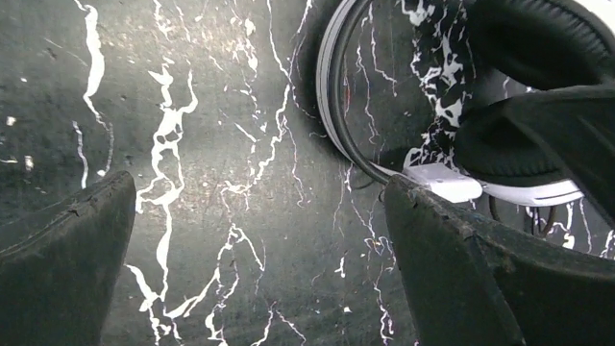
how far left-right is the headset at [552, 14] relative to the hand
(in millimetres) No need to be exact. Reply in plain English.
Answer: From here, 175 mm to the right.
gripper pushed 200 mm where it points... still short of the headset at [552, 14]?
Answer: nope
how far till the fingertips are even with the black ear cushion at [537, 36]
(in millimetres) No need to be exact. Reply in plain English.
Answer: Around 132 mm to go.
Is the black ear cushion at [537, 36] to your left, gripper-wise?
Answer: nope
